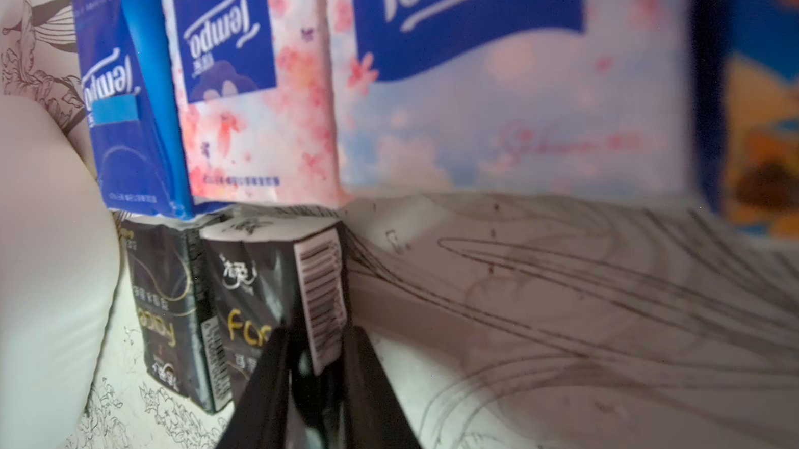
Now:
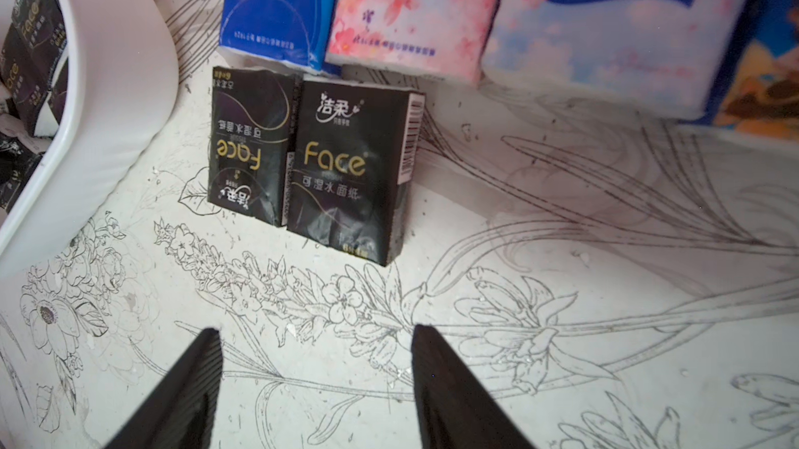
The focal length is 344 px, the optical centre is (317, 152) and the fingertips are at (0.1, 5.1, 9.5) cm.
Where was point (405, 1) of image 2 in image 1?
[231, 123]
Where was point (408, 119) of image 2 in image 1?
[302, 279]
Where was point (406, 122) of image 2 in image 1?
[301, 284]
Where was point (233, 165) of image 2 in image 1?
[155, 339]
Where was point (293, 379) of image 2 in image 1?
out of view
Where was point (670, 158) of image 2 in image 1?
[699, 234]
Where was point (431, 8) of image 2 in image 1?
[258, 125]
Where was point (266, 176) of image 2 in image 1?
[184, 355]
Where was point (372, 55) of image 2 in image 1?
[223, 195]
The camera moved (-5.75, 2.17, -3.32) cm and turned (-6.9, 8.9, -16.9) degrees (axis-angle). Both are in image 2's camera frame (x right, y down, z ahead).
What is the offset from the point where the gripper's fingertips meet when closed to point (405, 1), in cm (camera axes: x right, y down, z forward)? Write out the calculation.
In image 1: (231, 123)
Lens distortion: small
Corrected for the turn = (231, 123) rotated by (6.9, -8.9, 16.9) degrees = (189, 45)
Shift in x = 189 - 405 = -216 px
Pixels from centre = 189 - 317 = -128 px
Depth = (focal length × move right - pixels from centre × move ahead) / shift = (344 × (-5.75) - (-128) × (-3.32)) / (-216) = (-1978 - 424.96) / (-216) = -2402.96 / (-216) = 11.1 cm
Right of the camera ≈ 2.9 cm
Down from the camera ≈ -4.6 cm
From the fingertips = (right, down, depth) - fingertips = (2.9, -4.6, 11.1) - (0.1, 5.1, 9.5) = (2.8, -9.7, 1.6) cm
Between the fingers? no
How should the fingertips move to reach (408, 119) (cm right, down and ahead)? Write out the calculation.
In image 1: (302, 279)
Lens distortion: small
Corrected for the turn = (302, 279) rotated by (6.9, -8.9, 16.9) degrees = (220, 219)
Shift in x = 220 - 408 = -188 px
Pixels from centre = 220 - 317 = -97 px
Depth = (focal length × move right - pixels from centre × move ahead) / shift = (344 × (-5.75) - (-97) × (-3.32)) / (-188) = (-1978 - 322.04) / (-188) = -2300.04 / (-188) = 12.2 cm
Right of the camera = (x - centre x) × depth / focal length = (408 - 317) × 12.2 / 344 = 3.2 cm
Down from the camera = (y - centre y) × depth / focal length = (119 - 152) × 12.2 / 344 = -1.2 cm
From the fingertips = (right, down, depth) - fingertips = (3.2, -1.2, 12.2) - (0.1, 5.1, 9.5) = (3.1, -6.3, 2.7) cm
Between the fingers? no
